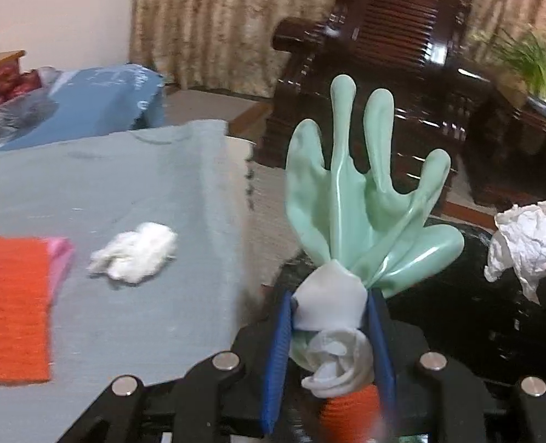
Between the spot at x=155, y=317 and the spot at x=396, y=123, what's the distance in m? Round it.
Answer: 1.1 metres
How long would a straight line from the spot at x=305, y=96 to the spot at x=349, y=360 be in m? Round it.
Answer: 1.2 metres
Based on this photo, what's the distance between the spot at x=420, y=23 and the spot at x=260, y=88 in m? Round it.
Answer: 1.1 metres
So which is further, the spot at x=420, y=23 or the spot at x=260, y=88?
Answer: the spot at x=260, y=88
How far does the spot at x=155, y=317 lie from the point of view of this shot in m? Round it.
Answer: 0.3 metres
